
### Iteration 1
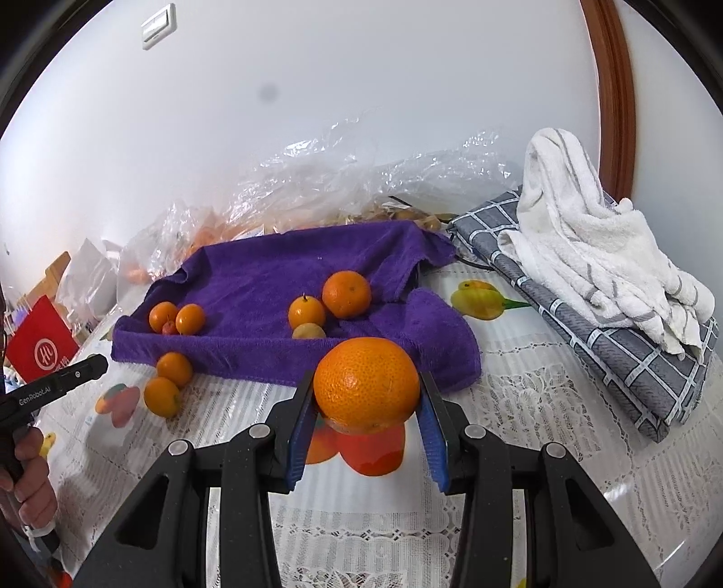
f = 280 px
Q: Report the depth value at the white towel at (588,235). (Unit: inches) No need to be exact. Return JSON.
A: {"value_in": 7}
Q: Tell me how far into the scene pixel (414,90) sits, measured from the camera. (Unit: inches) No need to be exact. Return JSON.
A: {"value_in": 13}
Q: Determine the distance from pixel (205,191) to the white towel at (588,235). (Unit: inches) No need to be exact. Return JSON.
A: {"value_in": 23}

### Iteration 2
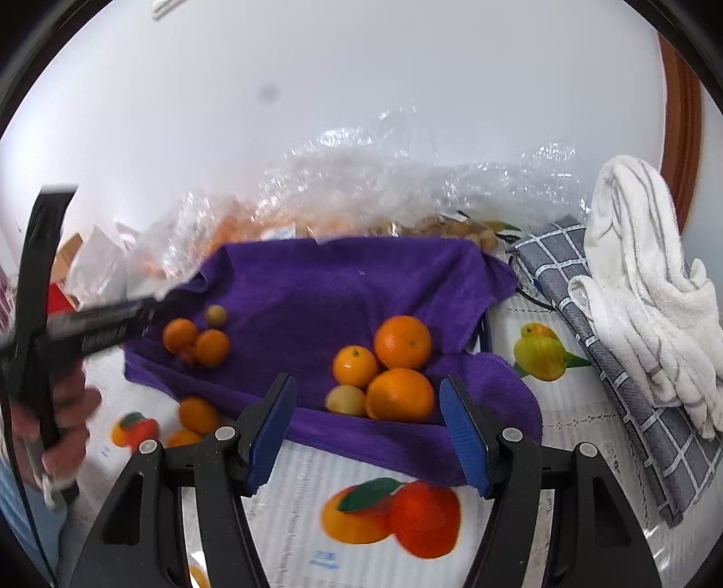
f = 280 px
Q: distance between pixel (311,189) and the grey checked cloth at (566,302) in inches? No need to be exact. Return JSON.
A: {"value_in": 13}

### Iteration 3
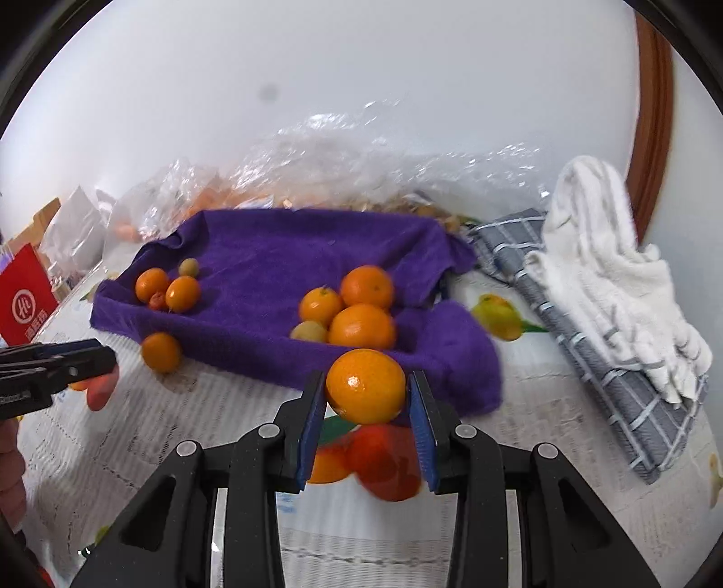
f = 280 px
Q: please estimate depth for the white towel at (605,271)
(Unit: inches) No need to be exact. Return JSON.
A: {"value_in": 7}
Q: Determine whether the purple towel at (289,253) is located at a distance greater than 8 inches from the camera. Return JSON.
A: {"value": true}
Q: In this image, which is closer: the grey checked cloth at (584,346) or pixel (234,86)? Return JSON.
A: {"value": "grey checked cloth at (584,346)"}
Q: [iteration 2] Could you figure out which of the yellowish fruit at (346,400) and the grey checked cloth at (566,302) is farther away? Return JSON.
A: {"value": "grey checked cloth"}
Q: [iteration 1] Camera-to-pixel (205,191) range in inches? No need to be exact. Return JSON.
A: {"value_in": 17}

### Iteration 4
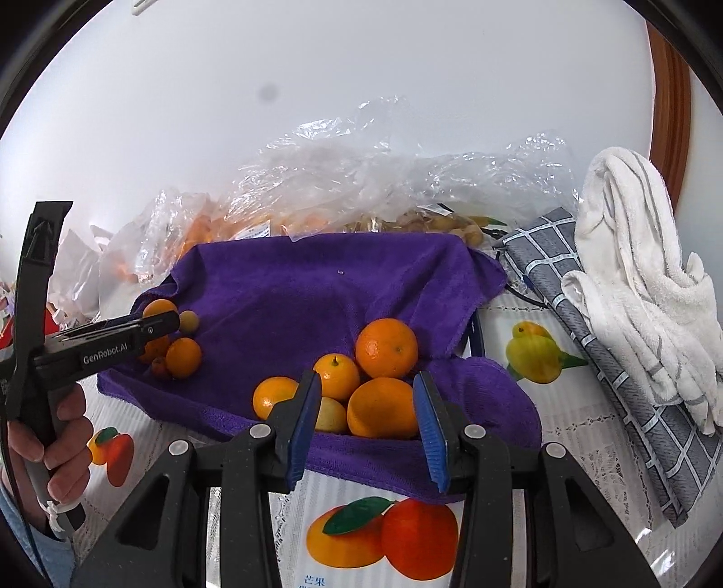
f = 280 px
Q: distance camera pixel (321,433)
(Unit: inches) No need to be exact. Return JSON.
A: {"value_in": 5}
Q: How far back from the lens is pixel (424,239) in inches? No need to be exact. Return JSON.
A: {"value_in": 10}
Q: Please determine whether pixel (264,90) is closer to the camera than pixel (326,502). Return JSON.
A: {"value": false}
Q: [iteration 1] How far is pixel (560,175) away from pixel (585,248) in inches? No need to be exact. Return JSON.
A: {"value_in": 3}
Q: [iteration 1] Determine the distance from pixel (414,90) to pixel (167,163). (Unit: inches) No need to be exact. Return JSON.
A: {"value_in": 19}
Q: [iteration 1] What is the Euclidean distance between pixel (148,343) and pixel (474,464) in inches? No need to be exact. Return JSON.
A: {"value_in": 11}
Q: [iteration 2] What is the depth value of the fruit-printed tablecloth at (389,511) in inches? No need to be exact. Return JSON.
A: {"value_in": 5}
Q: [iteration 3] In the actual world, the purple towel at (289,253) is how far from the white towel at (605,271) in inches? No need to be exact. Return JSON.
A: {"value_in": 13}
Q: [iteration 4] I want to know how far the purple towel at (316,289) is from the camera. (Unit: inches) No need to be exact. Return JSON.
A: {"value_in": 11}
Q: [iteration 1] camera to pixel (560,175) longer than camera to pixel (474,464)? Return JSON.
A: {"value": true}
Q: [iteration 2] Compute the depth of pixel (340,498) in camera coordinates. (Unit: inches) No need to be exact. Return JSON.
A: {"value_in": 6}
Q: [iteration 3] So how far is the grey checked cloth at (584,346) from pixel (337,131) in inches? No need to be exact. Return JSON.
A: {"value_in": 14}
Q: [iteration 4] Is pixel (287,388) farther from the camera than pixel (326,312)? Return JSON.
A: {"value": false}
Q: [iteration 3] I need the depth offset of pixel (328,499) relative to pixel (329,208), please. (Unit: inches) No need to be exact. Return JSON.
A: {"value_in": -8}
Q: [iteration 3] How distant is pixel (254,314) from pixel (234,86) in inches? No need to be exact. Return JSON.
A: {"value_in": 15}
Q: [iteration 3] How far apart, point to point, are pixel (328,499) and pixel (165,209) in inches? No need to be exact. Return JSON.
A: {"value_in": 17}
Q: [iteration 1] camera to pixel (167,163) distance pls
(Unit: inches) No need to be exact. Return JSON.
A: {"value_in": 16}
